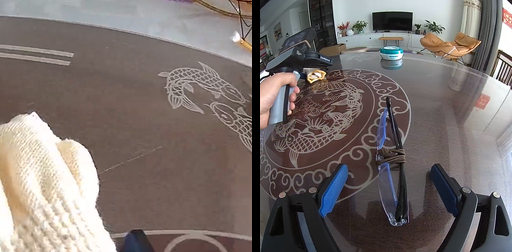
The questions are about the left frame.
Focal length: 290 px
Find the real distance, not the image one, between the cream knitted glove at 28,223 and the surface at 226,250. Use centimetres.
10.0 centimeters

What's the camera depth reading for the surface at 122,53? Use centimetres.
23.4 centimeters

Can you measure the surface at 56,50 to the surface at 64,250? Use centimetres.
17.6 centimeters

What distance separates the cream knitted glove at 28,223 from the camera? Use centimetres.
8.6 centimeters

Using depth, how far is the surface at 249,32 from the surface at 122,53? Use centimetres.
176.1 centimeters

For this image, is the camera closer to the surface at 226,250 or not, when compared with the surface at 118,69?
Yes

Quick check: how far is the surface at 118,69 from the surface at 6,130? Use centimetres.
12.7 centimeters

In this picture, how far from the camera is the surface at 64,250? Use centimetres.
8.3 centimeters

